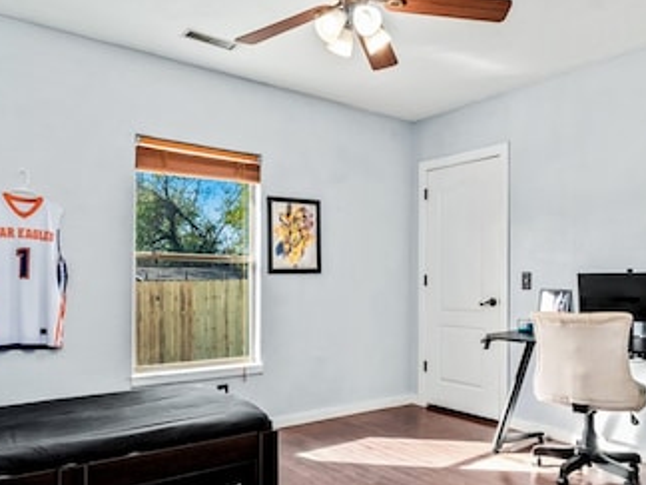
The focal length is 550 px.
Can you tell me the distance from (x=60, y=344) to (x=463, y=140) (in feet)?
11.4

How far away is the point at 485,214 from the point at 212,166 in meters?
2.23

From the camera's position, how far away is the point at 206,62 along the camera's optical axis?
4.01m

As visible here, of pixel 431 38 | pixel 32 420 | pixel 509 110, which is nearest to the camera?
pixel 32 420

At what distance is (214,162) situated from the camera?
4144 millimetres

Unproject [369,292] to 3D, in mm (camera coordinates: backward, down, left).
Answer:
(-4916, 460, -428)

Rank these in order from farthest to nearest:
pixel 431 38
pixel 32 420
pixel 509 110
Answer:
pixel 509 110 → pixel 431 38 → pixel 32 420

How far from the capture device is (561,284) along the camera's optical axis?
13.1 feet

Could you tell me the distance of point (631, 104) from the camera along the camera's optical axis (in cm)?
368

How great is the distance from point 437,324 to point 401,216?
1057 mm

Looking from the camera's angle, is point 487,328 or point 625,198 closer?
point 625,198

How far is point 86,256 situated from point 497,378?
319 centimetres

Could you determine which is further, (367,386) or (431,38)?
(367,386)

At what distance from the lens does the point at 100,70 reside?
3.69 m

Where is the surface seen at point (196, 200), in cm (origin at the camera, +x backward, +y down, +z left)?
(-413, -29, 91)

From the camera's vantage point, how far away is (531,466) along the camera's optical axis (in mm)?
3330

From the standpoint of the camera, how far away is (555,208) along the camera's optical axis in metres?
4.08

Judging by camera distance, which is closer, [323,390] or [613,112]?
[613,112]

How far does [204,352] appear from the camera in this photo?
408cm

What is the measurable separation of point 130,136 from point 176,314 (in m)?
1.23

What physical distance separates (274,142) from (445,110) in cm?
162

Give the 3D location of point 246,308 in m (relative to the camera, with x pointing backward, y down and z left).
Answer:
(-4.29, 0.52, 0.58)

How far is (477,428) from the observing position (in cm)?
423
